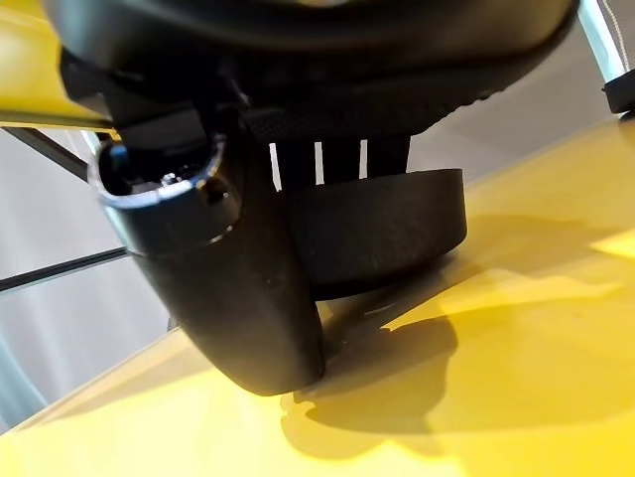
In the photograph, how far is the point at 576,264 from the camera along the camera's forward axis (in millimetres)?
82

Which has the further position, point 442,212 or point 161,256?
point 442,212

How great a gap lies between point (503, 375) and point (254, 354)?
0.188ft

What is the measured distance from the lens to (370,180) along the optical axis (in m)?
0.09

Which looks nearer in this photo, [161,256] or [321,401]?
[161,256]

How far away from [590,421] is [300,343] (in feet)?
0.19

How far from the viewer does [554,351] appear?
0.213ft

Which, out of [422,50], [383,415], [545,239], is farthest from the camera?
[545,239]

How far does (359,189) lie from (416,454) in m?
0.07

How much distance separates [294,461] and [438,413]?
0.04 metres

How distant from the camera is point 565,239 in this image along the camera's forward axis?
0.325ft

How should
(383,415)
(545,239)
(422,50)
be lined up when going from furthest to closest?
(545,239), (383,415), (422,50)

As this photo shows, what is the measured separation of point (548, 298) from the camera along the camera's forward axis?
76 mm

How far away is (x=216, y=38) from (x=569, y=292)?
9.4cm

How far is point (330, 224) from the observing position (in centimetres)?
8.7

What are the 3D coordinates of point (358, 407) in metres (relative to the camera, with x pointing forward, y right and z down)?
(0.076, 0.011, 0.041)

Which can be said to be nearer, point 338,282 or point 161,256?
point 161,256

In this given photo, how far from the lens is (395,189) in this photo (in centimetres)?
8.8

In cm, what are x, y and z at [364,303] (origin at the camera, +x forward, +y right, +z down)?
(12.8, 2.1, 2.4)

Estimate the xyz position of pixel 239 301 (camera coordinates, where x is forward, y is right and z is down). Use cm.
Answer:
(6.3, -1.7, 1.1)

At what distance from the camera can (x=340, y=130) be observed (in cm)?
7.1

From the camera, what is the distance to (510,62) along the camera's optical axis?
53mm
